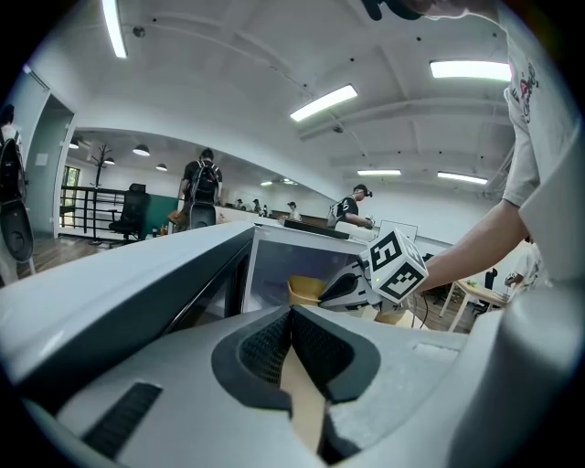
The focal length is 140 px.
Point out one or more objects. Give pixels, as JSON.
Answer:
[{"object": "container", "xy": [306, 290]}]

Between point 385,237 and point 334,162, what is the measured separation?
16.576 feet

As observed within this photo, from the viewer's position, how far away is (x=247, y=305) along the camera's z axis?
0.281 metres

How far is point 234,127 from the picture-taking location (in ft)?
8.005

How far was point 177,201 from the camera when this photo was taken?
2.163m

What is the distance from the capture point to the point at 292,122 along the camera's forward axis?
3.004m

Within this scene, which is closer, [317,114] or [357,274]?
[357,274]

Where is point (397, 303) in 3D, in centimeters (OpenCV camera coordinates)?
(16.7, 10.8, 17.4)

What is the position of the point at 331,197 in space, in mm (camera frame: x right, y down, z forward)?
(1504, -1442, 5017)

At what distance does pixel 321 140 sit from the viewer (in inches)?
134.31

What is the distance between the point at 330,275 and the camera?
0.475 meters

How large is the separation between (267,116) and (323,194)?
2979 millimetres

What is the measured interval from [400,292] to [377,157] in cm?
464.8

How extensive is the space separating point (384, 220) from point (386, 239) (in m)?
5.040

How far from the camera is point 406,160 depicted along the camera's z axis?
290.9 cm

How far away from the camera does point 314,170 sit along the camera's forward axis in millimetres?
4185

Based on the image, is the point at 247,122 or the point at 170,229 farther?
the point at 247,122

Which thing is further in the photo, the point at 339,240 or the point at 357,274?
the point at 339,240
